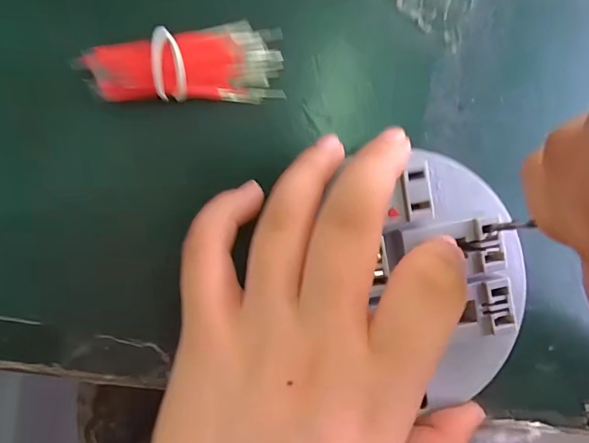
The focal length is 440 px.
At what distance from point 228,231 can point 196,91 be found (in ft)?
0.17

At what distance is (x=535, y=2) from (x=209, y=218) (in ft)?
0.53

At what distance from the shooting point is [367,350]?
119 millimetres

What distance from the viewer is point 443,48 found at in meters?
0.18

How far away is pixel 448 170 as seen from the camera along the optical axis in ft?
0.56

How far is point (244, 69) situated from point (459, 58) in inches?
3.45

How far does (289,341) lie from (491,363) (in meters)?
0.09

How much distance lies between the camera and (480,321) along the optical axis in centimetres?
16.5

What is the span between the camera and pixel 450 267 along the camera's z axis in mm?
118

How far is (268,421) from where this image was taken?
0.393 ft

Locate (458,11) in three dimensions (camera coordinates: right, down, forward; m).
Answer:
(0.066, -0.085, 0.179)

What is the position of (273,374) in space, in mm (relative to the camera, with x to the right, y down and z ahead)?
(-6, 42, 123)

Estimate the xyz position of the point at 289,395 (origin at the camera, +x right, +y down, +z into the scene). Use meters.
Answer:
(-0.001, 0.047, 0.120)

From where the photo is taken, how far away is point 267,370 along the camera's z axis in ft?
0.41

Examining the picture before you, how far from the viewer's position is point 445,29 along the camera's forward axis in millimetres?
179

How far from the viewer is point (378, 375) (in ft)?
0.38

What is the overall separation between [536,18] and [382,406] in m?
0.17

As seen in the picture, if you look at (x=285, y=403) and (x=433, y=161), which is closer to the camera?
(x=285, y=403)

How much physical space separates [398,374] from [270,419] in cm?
3.6

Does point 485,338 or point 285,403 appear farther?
point 485,338

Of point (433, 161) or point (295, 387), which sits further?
point (433, 161)
